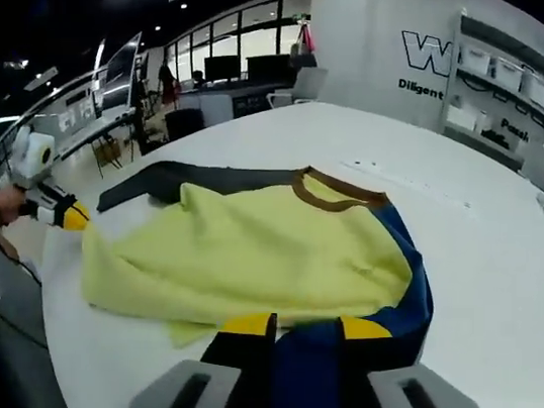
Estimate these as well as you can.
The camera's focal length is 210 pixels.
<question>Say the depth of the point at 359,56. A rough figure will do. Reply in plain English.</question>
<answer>The point at 359,56 sits about 180 cm away.</answer>
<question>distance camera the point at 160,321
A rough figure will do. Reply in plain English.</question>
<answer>About 15 cm.</answer>
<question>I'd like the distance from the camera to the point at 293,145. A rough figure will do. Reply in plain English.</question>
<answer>Estimated at 46 cm.</answer>
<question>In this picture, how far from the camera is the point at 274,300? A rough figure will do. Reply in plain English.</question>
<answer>The depth is 17 cm.</answer>
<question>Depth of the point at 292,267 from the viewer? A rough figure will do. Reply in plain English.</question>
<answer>That's 19 cm.</answer>
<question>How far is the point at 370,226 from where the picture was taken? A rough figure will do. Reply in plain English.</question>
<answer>21 cm or so.</answer>
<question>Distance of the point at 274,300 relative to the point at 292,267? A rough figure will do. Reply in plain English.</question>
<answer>Estimated: 4 cm.</answer>
